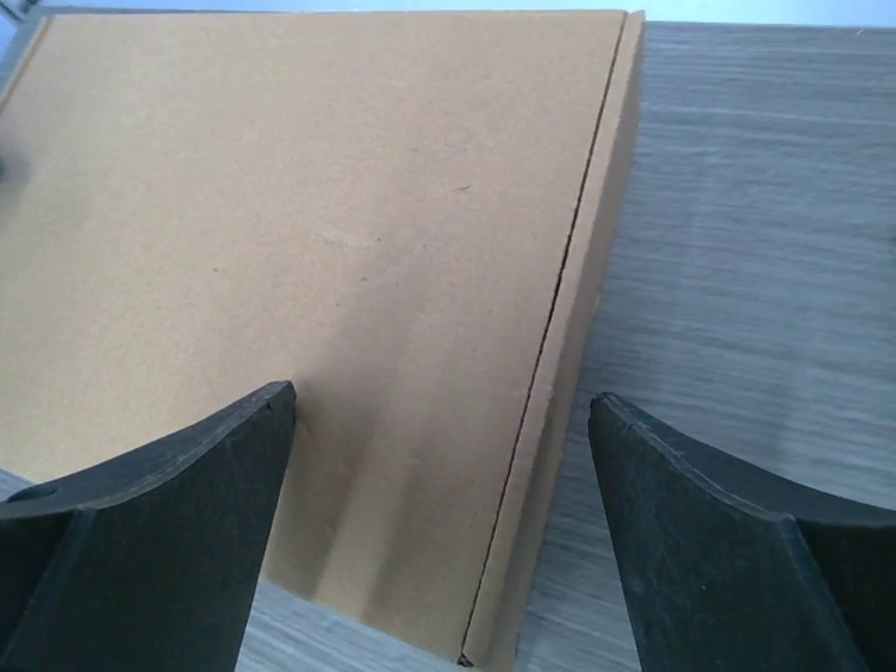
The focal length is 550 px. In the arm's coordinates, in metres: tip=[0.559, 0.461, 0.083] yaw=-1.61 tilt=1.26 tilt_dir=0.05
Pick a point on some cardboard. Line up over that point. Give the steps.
Cardboard: at (356, 206)
Going straight down, the gripper lands at: (439, 401)
Offset right in the picture ≈ -0.019 m
Offset up in the picture ≈ 0.054 m
Picture right, in the arm's axes = (cos(yaw), sin(yaw)) = (cos(-1.61), sin(-1.61)) = (-0.039, -0.999)
Picture up, in the arm's axes = (-sin(yaw), cos(yaw)) = (0.999, -0.039)
Move = offset right * picture right + offset up * picture up = -0.019 * (-0.039, -0.999) + 0.054 * (0.999, -0.039) = (0.055, 0.017) m
Target = tip + move = (0.559, 0.461) + (0.055, 0.017) = (0.614, 0.478) m
Distance to move = sqrt(0.055^2 + 0.017^2) = 0.058 m
Lined up already (within 0.02 m)? 0.058 >= 0.02, so no
